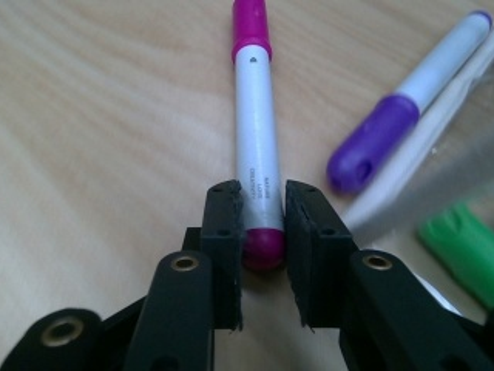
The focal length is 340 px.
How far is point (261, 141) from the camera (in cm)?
10.3
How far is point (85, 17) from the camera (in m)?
0.16
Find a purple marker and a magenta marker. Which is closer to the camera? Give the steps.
Purple marker: pixel (365, 150), depth ≈ 11.9 cm
Magenta marker: pixel (258, 172), depth ≈ 9.7 cm
Compare the depths: 9.7 < 11.9
Closer: magenta marker
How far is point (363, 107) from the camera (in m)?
0.15
